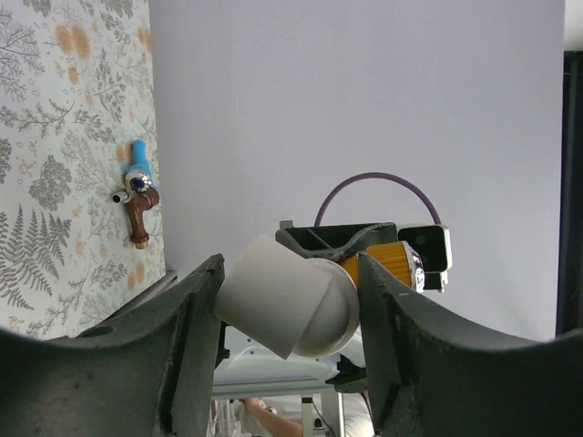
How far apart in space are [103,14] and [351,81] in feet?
1.61

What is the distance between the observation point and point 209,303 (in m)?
0.11

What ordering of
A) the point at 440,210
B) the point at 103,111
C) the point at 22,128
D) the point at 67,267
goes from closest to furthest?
1. the point at 22,128
2. the point at 67,267
3. the point at 103,111
4. the point at 440,210

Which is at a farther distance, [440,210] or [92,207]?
[440,210]

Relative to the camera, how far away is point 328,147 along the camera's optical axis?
80.3 cm

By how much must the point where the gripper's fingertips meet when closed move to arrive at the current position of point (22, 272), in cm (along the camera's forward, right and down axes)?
(18.0, -25.4, 3.0)

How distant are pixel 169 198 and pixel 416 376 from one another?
783 millimetres

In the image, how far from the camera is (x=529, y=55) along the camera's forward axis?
0.80 meters

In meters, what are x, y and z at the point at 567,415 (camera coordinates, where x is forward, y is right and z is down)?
(0.039, 0.030, 0.022)

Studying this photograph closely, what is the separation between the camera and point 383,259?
0.21 metres

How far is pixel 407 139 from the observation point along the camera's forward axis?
2.654 ft

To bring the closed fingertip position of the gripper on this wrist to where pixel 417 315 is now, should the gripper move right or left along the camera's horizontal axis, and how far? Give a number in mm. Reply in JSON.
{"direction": "right", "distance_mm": 31}

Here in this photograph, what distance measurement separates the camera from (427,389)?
69 mm

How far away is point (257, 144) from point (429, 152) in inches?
15.43

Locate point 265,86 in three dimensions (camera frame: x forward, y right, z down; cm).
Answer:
(78.4, -6.9, -29.2)

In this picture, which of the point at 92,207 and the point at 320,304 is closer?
the point at 320,304

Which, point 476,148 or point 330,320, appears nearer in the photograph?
point 330,320

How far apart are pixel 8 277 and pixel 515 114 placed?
955mm

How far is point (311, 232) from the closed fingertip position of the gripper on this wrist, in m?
0.12

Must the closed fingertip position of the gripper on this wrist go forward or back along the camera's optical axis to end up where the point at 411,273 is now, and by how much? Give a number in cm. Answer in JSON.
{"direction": "forward", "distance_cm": 5.2}

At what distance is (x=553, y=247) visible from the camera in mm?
850

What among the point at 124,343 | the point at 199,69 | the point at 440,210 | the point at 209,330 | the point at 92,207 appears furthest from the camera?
the point at 440,210

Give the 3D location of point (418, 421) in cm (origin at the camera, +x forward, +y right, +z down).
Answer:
(7.6, 2.6, 4.3)

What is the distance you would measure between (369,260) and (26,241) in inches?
13.68

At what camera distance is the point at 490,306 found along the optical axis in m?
0.86

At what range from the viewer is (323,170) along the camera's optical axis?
0.81 m

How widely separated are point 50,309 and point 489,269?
0.86 m
